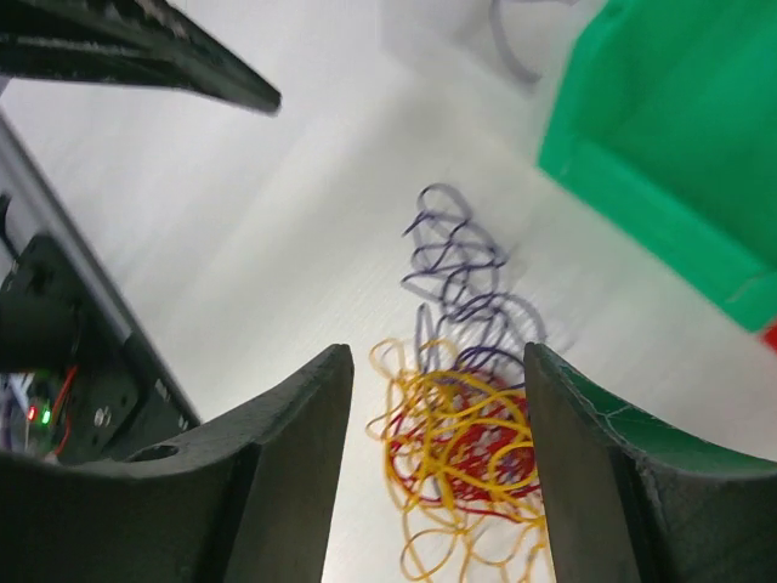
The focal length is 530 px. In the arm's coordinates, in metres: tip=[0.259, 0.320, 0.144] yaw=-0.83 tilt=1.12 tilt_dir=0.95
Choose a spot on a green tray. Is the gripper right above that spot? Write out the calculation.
Green tray: at (752, 134)
Going straight down, the gripper lands at: (536, 370)
Offset right in the image ≈ 0.106 m
Offset up in the image ≈ 0.105 m
Image right, in the arm's axes = (cos(yaw), sin(yaw)) = (cos(-0.83), sin(-0.83)) = (0.675, -0.738)
Image up, in the arm's axes = (-sin(yaw), cos(yaw)) = (0.738, 0.675)
Move = offset right × image right + offset up × image up = 0.106 × (0.675, -0.738) + 0.105 × (0.738, 0.675) = (0.149, -0.007) m
New position = tip + move = (0.259, 0.320) + (0.149, -0.007) = (0.408, 0.313) m
Distance to move = √(0.149² + (-0.007)²) = 0.149 m
Lined up (within 0.02 m)? 0.149 ≥ 0.02, so no
